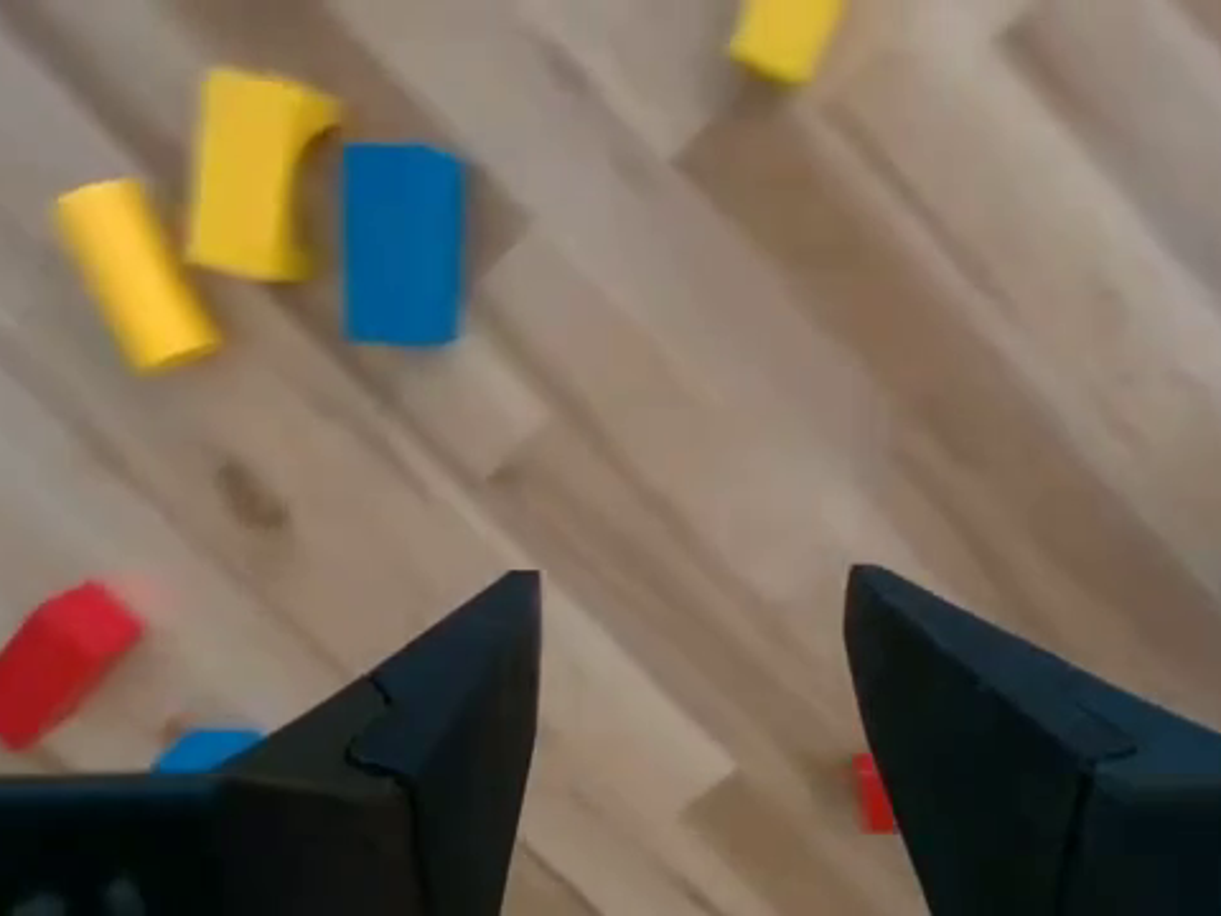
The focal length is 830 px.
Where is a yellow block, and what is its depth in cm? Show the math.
Position in the image: (255, 174)
Opposite edges: (235, 277), (275, 74)
Apparent size = sqrt((275 - 235)**2 + (277 - 74)**2) = 207 px
Physical size ~ 6.4 cm
Depth = focal length * physical size / apparent size = 830 * 6.4 / 207 = 25.7 cm
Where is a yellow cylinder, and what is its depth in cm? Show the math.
Position in the image: (138, 270)
Opposite edges: (87, 184), (178, 363)
Apparent size = sqrt((178 - 87)**2 + (363 - 184)**2) = 201 px
Physical size ~ 6.4 cm
Depth = focal length * physical size / apparent size = 830 * 6.4 / 201 = 26.4 cm
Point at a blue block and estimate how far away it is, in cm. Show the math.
Position in the image: (400, 242)
Opposite edges: (404, 143), (404, 344)
Apparent size = 344 - 143 = 201 px
Physical size ~ 6.1 cm
Depth = focal length * physical size / apparent size = 830 * 6.1 / 201 = 25.2 cm
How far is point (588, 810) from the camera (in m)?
0.33
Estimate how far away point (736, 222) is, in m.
0.27
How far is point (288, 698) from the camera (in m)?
0.33
